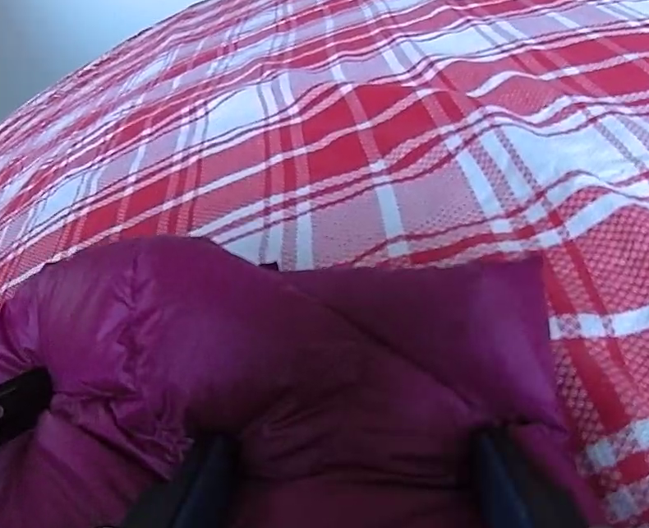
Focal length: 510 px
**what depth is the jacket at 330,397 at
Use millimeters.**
I'd estimate 111 mm.

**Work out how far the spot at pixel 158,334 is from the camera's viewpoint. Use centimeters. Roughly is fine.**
12 cm or so.

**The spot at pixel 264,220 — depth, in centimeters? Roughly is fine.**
The depth is 25 cm.

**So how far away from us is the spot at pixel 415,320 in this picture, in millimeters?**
About 116 mm from the camera.

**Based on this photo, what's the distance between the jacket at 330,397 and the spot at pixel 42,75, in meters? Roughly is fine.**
Approximately 2.27 m.

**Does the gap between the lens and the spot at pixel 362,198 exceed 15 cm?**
Yes

